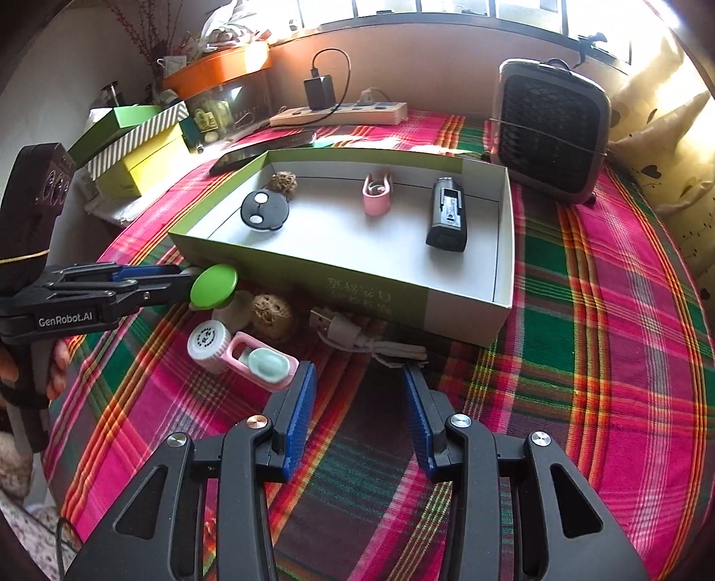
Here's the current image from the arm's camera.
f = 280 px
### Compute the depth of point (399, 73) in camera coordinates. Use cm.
About 40.7cm.

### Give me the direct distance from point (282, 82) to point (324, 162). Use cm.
About 50.9cm.

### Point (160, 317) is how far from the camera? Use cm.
About 17.7cm.

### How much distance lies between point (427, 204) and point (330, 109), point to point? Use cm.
About 33.8cm.

